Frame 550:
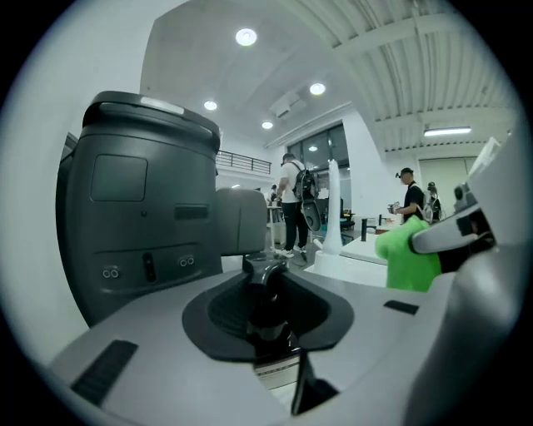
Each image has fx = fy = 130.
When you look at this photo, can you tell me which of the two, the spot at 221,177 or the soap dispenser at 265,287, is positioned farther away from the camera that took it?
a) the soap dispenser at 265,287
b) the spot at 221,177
b
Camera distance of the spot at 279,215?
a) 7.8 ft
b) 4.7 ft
a
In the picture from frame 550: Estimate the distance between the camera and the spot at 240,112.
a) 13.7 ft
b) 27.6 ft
a
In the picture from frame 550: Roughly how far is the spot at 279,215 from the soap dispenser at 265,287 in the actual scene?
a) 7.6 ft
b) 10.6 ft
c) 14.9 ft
a
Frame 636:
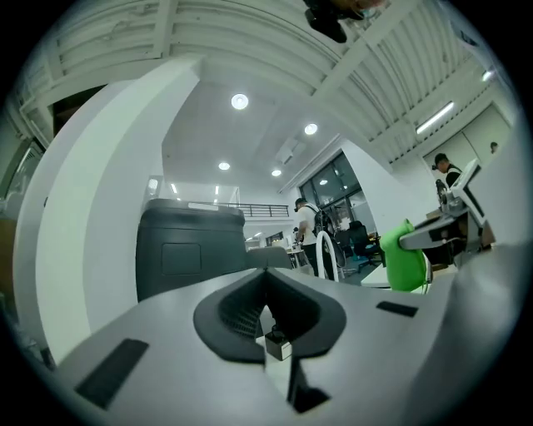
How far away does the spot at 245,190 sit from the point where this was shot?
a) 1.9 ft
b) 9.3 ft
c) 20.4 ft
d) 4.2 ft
c
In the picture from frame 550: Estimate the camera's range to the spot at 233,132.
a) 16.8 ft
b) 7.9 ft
a
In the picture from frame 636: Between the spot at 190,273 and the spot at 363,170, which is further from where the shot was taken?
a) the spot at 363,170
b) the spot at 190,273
a
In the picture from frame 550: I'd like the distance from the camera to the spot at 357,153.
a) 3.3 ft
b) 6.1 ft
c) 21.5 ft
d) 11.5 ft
d
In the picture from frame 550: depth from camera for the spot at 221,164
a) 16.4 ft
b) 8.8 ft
a
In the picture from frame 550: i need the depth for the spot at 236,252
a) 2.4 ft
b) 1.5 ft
a
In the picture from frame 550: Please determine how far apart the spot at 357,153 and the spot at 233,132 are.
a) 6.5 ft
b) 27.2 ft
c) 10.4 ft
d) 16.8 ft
d
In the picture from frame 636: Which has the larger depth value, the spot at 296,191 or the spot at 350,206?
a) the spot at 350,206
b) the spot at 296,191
b
